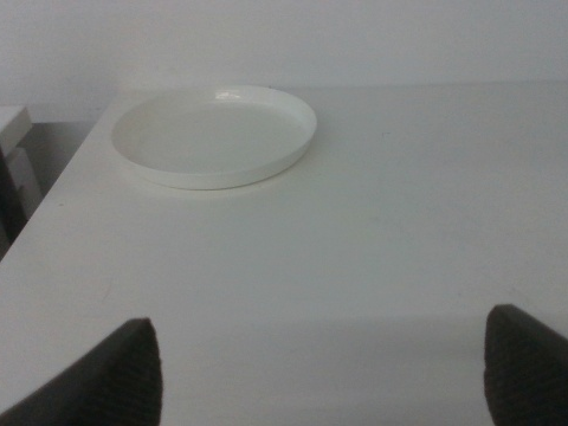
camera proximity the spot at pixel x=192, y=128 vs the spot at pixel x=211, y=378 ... the spot at pixel x=211, y=378
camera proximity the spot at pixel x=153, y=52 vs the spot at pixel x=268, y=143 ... the spot at pixel x=268, y=143
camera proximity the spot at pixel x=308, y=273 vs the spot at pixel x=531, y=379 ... the spot at pixel x=531, y=379
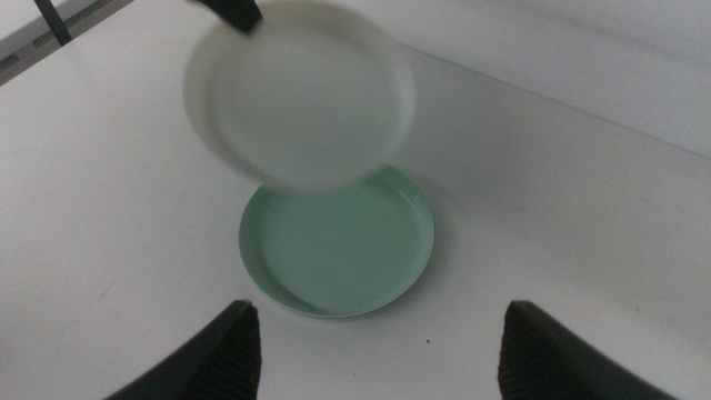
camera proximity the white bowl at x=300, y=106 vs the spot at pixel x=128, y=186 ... the white bowl at x=300, y=106
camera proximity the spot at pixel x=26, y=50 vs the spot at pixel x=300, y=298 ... the spot at pixel x=300, y=298
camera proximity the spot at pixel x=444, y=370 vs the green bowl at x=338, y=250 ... the spot at pixel x=444, y=370
